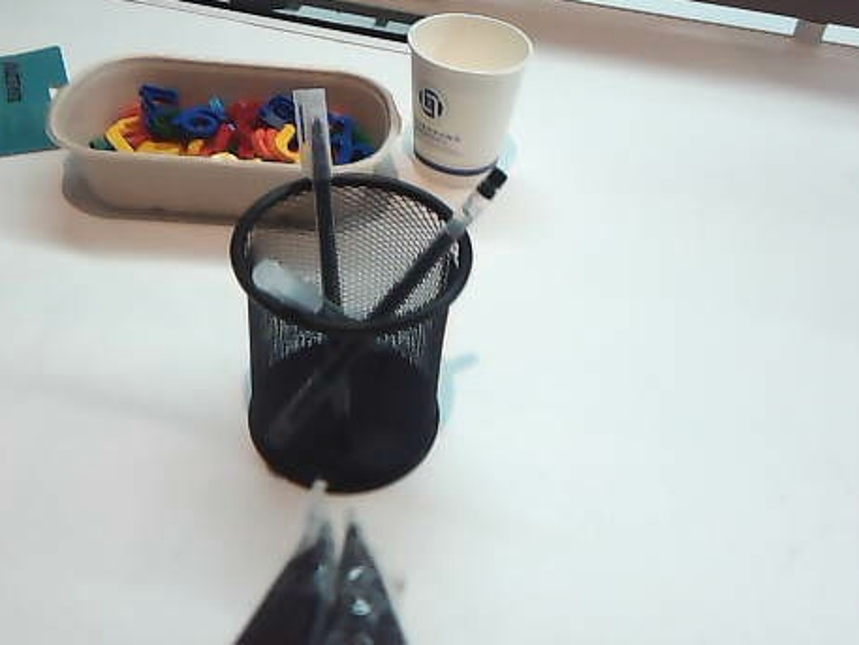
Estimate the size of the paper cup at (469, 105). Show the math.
Real size ~ 9.7 cm
Opposite edges: (469, 14), (469, 173)
Size in the image = 173 - 14 = 159 px
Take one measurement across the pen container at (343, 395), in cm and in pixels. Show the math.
Real size ~ 12.8 cm
Opposite edges: (351, 175), (351, 491)
Size in the image = 491 - 175 = 316 px
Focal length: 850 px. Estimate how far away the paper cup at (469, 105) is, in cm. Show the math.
Depth = focal length * real size / size in the image = 850 * 9.7 / 159 = 51.9 cm
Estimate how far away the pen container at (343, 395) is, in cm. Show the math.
Depth = focal length * real size / size in the image = 850 * 12.8 / 316 = 34.4 cm
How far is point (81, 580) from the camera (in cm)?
31.0
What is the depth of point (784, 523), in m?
0.352
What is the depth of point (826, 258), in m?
0.497
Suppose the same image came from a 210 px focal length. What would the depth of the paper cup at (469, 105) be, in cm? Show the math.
Depth = focal length * real size / size in the image = 210 * 9.7 / 159 = 12.8 cm
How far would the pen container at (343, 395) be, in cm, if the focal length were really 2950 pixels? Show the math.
Depth = focal length * real size / size in the image = 2950 * 12.8 / 316 = 119.5 cm
